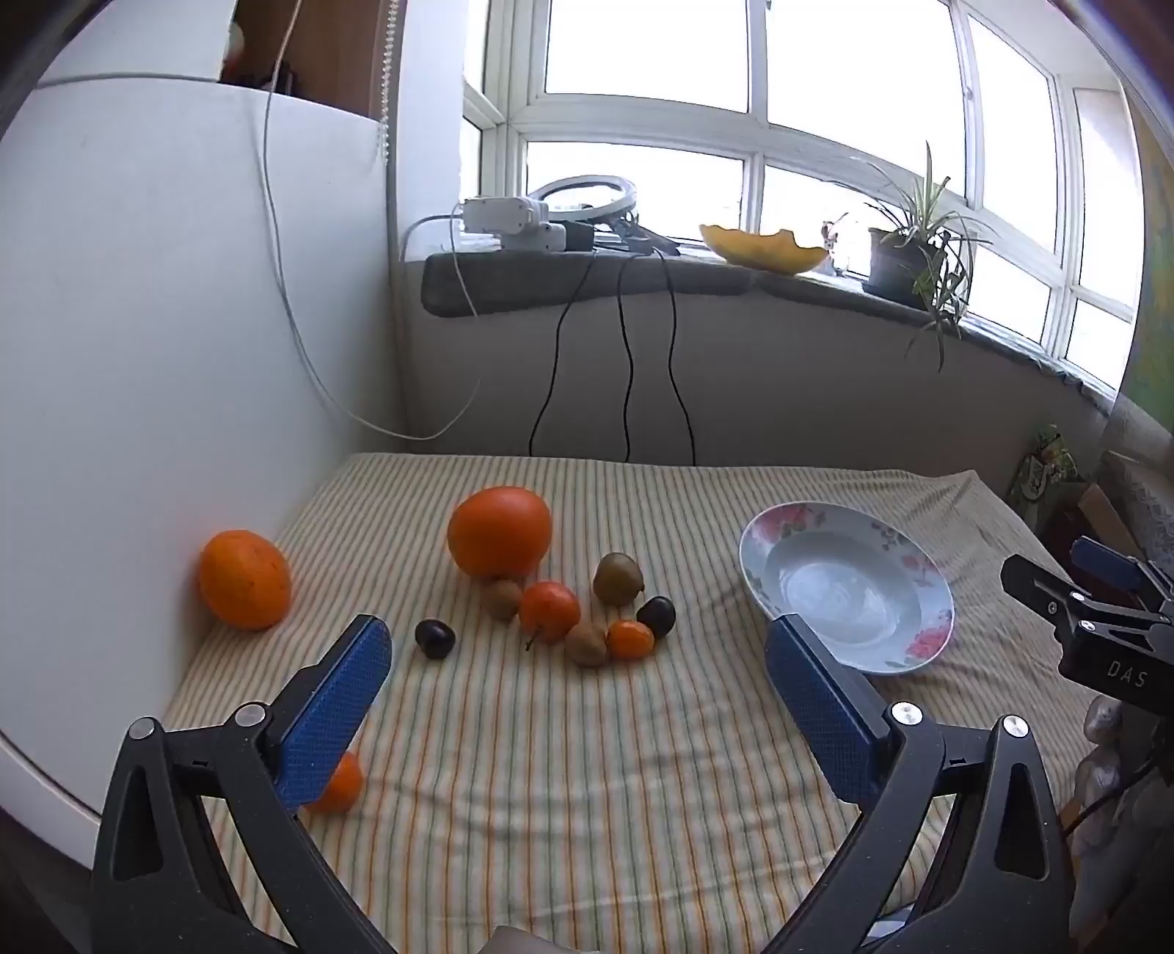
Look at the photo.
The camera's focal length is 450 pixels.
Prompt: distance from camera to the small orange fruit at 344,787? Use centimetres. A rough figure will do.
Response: 16 cm

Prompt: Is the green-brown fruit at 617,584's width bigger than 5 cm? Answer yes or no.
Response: no

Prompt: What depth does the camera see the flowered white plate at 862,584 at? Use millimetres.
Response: 297 mm

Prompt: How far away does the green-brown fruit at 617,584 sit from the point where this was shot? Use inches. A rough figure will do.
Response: 11 in

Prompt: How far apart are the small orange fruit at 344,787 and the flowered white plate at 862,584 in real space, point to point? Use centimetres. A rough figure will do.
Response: 37 cm

